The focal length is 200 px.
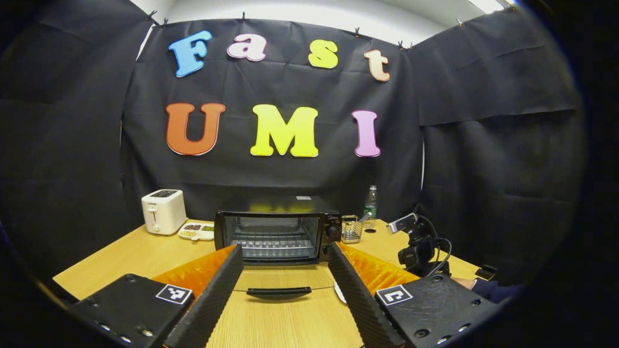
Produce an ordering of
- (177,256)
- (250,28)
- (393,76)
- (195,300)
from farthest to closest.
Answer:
(393,76) → (250,28) → (177,256) → (195,300)

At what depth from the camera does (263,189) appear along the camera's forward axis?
91.5 cm

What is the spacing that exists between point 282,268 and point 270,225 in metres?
0.21

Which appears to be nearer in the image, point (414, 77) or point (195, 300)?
point (195, 300)

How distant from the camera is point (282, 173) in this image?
939 millimetres

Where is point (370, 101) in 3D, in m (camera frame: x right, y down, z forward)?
(0.370, -0.477, 1.065)

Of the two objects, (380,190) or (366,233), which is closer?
(366,233)

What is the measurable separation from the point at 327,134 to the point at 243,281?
83.3 cm

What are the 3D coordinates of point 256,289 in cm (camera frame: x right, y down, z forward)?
(-9.9, 26.7, 33.0)

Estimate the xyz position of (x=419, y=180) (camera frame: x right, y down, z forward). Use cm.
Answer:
(70.3, 5.8, 113.7)

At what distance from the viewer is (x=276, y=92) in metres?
0.93

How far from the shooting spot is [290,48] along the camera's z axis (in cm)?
91.9

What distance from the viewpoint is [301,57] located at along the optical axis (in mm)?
946

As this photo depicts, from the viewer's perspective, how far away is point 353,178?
1052mm

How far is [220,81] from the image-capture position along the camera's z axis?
0.83m

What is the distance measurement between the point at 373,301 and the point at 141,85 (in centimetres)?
118.6

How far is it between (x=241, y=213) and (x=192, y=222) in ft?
1.54

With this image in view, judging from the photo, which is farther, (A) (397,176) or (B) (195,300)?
(A) (397,176)

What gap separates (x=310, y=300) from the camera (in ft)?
1.18

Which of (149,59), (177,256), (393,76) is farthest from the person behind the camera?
(393,76)

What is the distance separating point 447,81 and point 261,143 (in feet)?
4.12

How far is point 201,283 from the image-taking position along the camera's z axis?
3.17 inches

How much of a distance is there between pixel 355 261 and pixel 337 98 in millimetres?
1050
